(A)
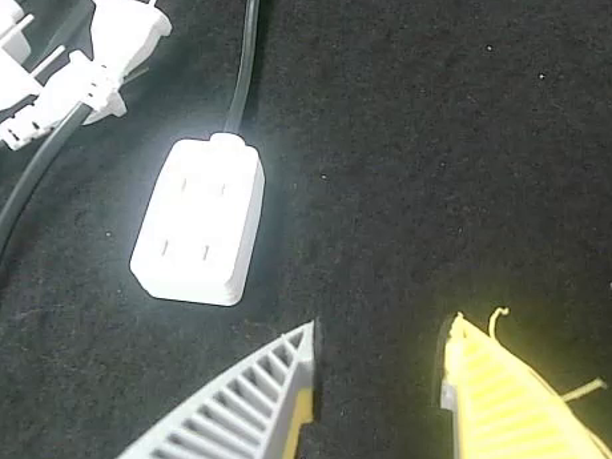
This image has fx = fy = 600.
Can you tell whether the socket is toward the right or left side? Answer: left
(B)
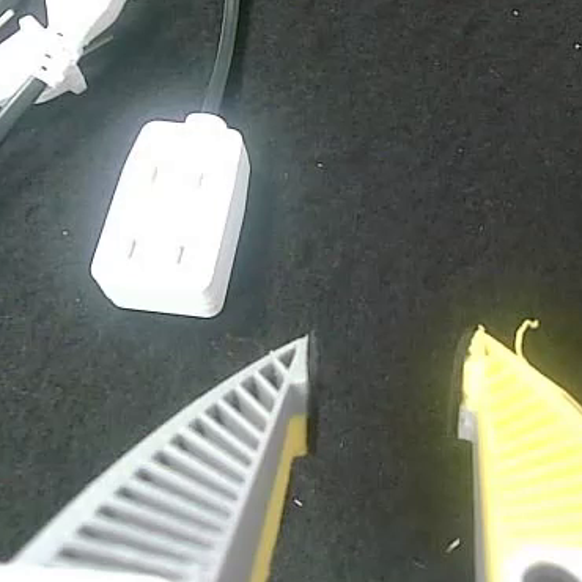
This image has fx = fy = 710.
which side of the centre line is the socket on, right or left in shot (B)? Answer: left
